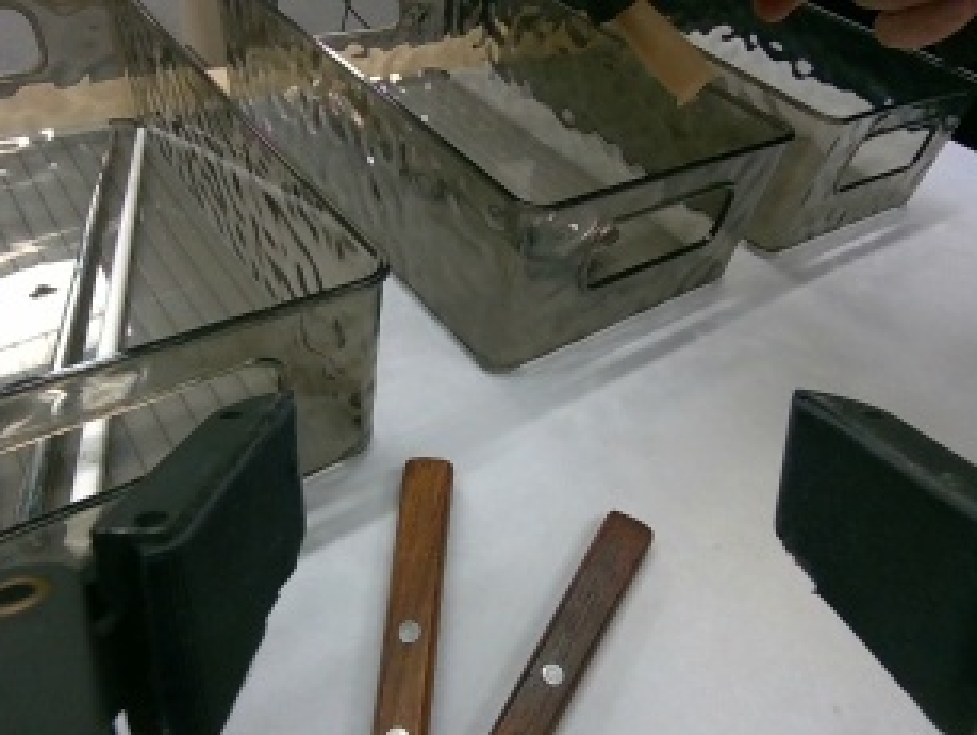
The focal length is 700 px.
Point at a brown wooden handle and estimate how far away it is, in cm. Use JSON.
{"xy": [531, 711], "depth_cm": 17.7}
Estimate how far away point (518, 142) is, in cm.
41.4
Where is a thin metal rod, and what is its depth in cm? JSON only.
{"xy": [71, 333], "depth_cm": 25.4}
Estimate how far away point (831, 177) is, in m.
0.343
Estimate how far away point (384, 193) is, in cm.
28.7
